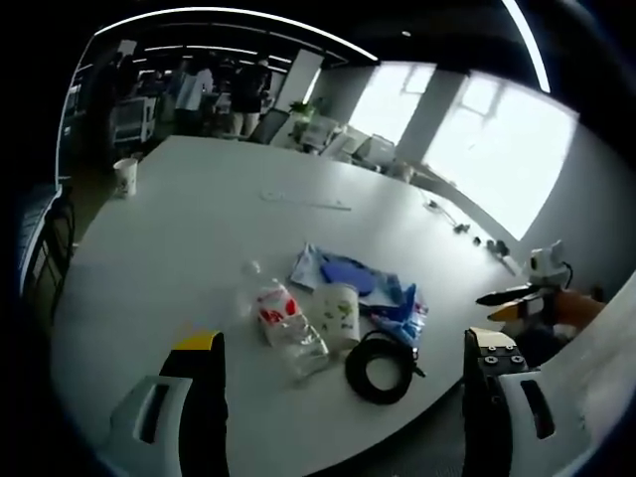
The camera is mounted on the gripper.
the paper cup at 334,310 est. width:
2.4in.
